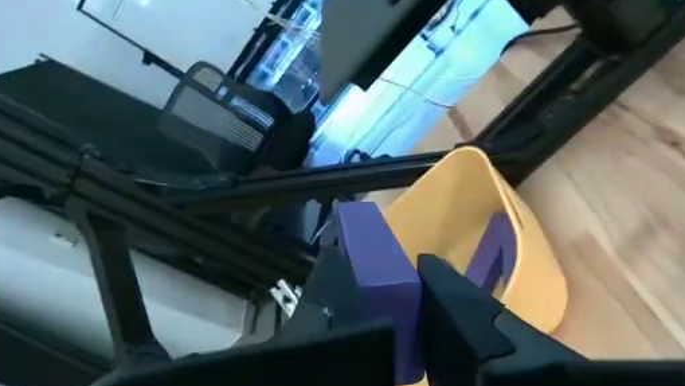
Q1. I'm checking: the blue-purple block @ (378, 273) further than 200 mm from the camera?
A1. no

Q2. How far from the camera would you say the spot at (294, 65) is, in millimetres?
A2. Its depth is about 2964 mm.

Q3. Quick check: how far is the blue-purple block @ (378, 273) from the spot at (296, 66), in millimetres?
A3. Around 3018 mm, point to point.

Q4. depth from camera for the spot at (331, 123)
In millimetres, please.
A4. Maybe 2948 mm.

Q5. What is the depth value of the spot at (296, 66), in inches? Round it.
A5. It's roughly 117 in from the lens.

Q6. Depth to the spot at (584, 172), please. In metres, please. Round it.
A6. Its depth is about 0.33 m.

